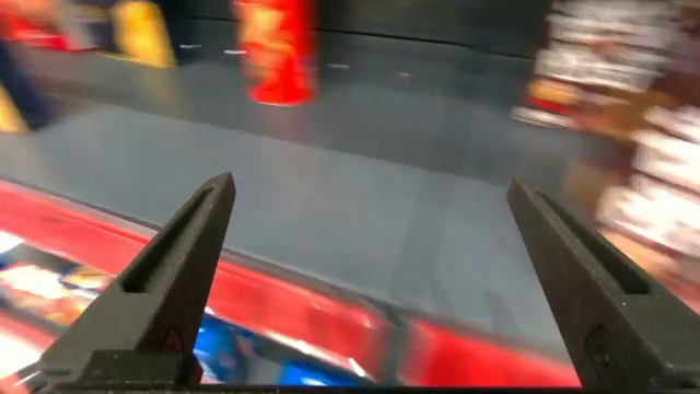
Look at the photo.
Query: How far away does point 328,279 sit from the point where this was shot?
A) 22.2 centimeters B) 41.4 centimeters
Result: A
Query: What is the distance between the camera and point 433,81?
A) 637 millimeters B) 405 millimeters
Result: B
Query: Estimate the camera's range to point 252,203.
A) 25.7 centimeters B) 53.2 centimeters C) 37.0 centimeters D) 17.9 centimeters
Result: A
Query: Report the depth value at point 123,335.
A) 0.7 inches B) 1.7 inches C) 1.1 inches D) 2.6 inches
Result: D
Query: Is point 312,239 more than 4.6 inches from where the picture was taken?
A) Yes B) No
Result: A
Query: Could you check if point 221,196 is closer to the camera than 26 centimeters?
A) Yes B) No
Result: A
